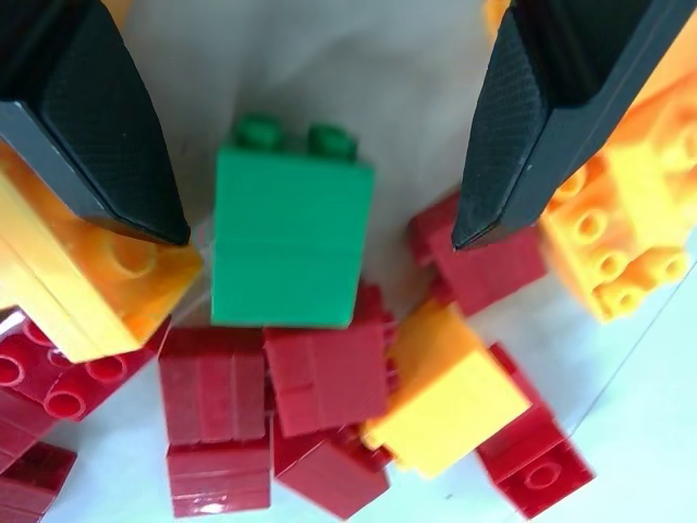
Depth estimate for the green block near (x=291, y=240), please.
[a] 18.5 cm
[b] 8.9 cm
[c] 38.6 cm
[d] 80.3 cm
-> b
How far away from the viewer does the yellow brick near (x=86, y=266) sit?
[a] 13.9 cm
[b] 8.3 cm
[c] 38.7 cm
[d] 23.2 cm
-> b
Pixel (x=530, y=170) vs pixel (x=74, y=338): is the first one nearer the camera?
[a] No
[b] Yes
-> b
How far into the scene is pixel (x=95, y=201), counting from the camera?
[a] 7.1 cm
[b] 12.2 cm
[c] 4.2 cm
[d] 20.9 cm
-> a
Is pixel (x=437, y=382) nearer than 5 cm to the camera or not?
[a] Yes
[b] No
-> b
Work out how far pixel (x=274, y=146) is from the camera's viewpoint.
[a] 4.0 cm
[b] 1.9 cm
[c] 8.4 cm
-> c
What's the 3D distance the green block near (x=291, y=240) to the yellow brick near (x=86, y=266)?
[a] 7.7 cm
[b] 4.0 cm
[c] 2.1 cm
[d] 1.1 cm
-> b
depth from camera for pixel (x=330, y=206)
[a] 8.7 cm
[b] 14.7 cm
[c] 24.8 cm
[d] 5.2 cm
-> a
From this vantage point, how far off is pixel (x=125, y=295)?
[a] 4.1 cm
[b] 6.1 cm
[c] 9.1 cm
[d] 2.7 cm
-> c
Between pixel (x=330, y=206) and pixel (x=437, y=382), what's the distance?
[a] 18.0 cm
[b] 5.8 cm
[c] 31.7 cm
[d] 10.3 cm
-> b
